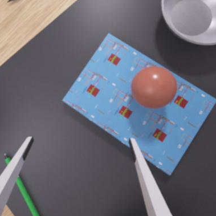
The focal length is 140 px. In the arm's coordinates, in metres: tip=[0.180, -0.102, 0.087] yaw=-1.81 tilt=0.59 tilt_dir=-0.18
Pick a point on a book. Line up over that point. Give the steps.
Book: at (131, 119)
Where the gripper would land: (88, 123)
Offset right in the picture ~ 0.066 m
Offset up in the picture ~ 0.009 m
Picture right, in the arm's axes = (cos(yaw), sin(yaw)) = (cos(-1.81), sin(-1.81)) = (-0.237, -0.972)
Picture up, in the arm's axes = (-sin(yaw), cos(yaw)) = (0.972, -0.237)
Move = offset right * picture right + offset up * picture up = 0.066 * (-0.237, -0.972) + 0.009 * (0.972, -0.237) = (-0.007, -0.066) m
Goal = tip + move = (0.180, -0.102) + (-0.007, -0.066) = (0.173, -0.168) m
Length of the move = sqrt((-0.007)**2 + (-0.066)**2) = 0.066 m
Lined up already (within 0.02 m)? 0.066 >= 0.02, so no
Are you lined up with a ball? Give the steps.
Ball: at (154, 87)
Where the gripper would land: (88, 123)
Offset right in the picture ~ 0.080 m
Offset up in the picture ~ 0.051 m
Picture right, in the arm's axes = (cos(yaw), sin(yaw)) = (cos(-1.81), sin(-1.81)) = (-0.237, -0.972)
Picture up, in the arm's axes = (-sin(yaw), cos(yaw)) = (0.972, -0.237)
Move = offset right * picture right + offset up * picture up = 0.080 * (-0.237, -0.972) + 0.051 * (0.972, -0.237) = (0.031, -0.090) m
Goal = tip + move = (0.180, -0.102) + (0.031, -0.090) = (0.211, -0.192) m
Length of the move = sqrt(0.031**2 + (-0.090)**2) = 0.095 m
Lined up (within 0.02 m)? 0.095 >= 0.02, so no
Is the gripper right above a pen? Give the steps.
Pen: at (27, 197)
Where the gripper would land: (88, 123)
Offset right in the picture ~ -0.095 m
Offset up in the picture ~ -0.115 m
Picture right, in the arm's axes = (cos(yaw), sin(yaw)) = (cos(-1.81), sin(-1.81)) = (-0.237, -0.972)
Picture up, in the arm's axes = (-sin(yaw), cos(yaw)) = (0.972, -0.237)
Move = offset right * picture right + offset up * picture up = -0.095 * (-0.237, -0.972) + (-0.115) * (0.972, -0.237) = (-0.089, 0.120) m
Goal = tip + move = (0.180, -0.102) + (-0.089, 0.120) = (0.091, 0.018) m
Length of the move = sqrt((-0.089)**2 + 0.120**2) = 0.149 m
Lined up (within 0.02 m)? 0.149 >= 0.02, so no
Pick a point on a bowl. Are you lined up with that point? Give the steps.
Bowl: at (205, 5)
Where the gripper would land: (88, 123)
Offset right in the picture ~ 0.196 m
Offset up in the picture ~ 0.199 m
Picture right, in the arm's axes = (cos(yaw), sin(yaw)) = (cos(-1.81), sin(-1.81)) = (-0.237, -0.972)
Picture up, in the arm's axes = (-sin(yaw), cos(yaw)) = (0.972, -0.237)
Move = offset right * picture right + offset up * picture up = 0.196 * (-0.237, -0.972) + 0.199 * (0.972, -0.237) = (0.147, -0.238) m
Goal = tip + move = (0.180, -0.102) + (0.147, -0.238) = (0.327, -0.340) m
Length of the move = sqrt(0.147**2 + (-0.238)**2) = 0.280 m
Lined up (within 0.02 m)? 0.280 >= 0.02, so no
